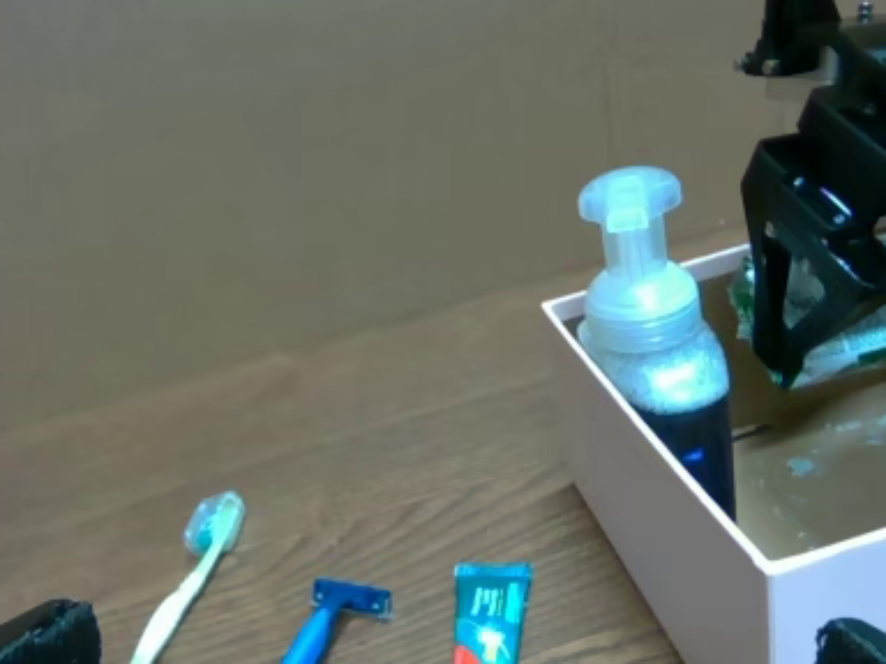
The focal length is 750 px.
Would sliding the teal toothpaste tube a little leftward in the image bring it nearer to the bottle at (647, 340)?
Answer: No
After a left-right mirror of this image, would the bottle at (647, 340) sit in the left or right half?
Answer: Left
